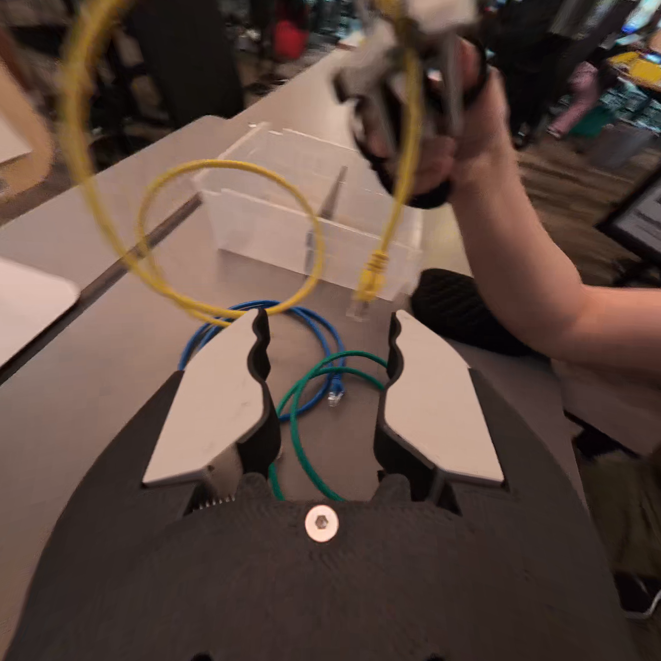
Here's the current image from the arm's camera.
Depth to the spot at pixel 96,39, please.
The picture puts the spot at pixel 96,39 at a depth of 4.2 in.
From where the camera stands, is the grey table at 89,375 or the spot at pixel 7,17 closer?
Checking the grey table at 89,375 against the spot at pixel 7,17, the one with less depth is the grey table at 89,375.
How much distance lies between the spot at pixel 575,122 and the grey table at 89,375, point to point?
A straight line from the spot at pixel 575,122 to the grey table at 89,375 would be 203.0 in long.
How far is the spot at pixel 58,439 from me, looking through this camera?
Looking through the camera, the spot at pixel 58,439 is about 9.4 in away.
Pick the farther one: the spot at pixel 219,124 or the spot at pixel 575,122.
For the spot at pixel 219,124 versus the spot at pixel 575,122, the deeper object is the spot at pixel 575,122.
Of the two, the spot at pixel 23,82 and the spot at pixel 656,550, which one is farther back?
Given the spot at pixel 23,82 and the spot at pixel 656,550, the farther one from the lens is the spot at pixel 23,82.
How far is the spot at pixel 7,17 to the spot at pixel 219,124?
The Euclidean distance from the spot at pixel 7,17 to the spot at pixel 219,124 measures 102.0 in.
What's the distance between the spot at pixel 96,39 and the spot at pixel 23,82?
Going straight from the spot at pixel 96,39 to the spot at pixel 23,82 covers 125.3 in.
